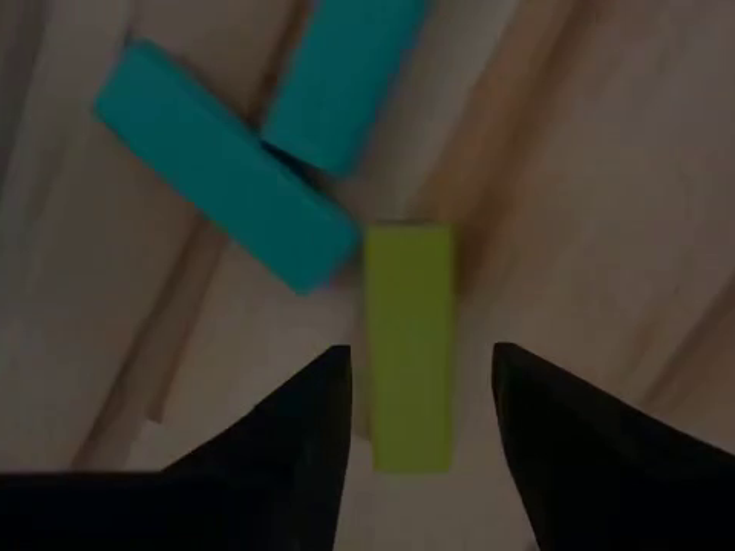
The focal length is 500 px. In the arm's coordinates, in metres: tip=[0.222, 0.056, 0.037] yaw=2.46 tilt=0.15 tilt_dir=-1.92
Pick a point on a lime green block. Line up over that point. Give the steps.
Lime green block: at (408, 345)
Where the gripper would land: (420, 330)
Gap right in the image: about -0.004 m
Gap up in the image: about -0.005 m
Image right, in the arm's axes = (cos(yaw), sin(yaw)) = (cos(2.46), sin(2.46)) = (-0.777, 0.630)
Image up, in the arm's axes = (-sin(yaw), cos(yaw)) = (-0.630, -0.777)
Move = gap right * image right + gap up * image up = -0.004 * (-0.777, 0.630) + (-0.005) * (-0.630, -0.777) = (0.006, 0.001) m
New position = tip + move = (0.222, 0.056) + (0.006, 0.001) = (0.228, 0.057) m
Distance to move = sqrt(0.006^2 + 0.001^2) = 0.006 m
Lined up to begin with (within 0.02 m)? 0.006 < 0.02, so yes
